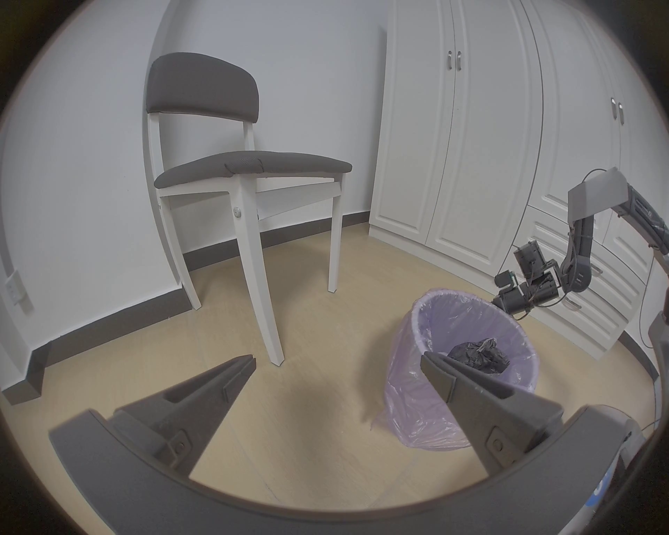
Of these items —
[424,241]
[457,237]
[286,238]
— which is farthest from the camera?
[286,238]

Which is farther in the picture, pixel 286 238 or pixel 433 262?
pixel 286 238

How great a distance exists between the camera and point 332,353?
449mm

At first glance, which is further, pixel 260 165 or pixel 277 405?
pixel 277 405

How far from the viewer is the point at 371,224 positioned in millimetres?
1138

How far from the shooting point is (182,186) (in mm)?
238

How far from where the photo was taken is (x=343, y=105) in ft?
2.72

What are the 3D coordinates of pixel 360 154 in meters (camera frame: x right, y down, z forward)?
(0.179, -0.764, 1.090)

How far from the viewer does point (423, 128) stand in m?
0.68

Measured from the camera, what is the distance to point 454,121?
0.56 meters

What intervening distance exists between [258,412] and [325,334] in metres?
0.27

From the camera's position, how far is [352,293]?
26.34 inches

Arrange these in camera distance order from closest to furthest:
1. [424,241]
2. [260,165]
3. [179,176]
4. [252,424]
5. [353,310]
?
1. [260,165]
2. [179,176]
3. [252,424]
4. [353,310]
5. [424,241]

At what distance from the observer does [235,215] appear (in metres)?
0.22

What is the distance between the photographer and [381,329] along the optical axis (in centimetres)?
52.9

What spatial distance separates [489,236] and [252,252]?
908mm

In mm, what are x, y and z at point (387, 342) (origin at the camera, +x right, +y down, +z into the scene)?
(158, 214, 490)

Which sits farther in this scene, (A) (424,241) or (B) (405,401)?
(A) (424,241)

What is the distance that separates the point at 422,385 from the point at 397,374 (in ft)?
0.12

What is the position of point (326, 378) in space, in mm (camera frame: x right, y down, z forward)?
(-17, 261, 389)

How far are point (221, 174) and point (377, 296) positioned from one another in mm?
608

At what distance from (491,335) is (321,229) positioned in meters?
1.04

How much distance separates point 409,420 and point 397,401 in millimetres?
33
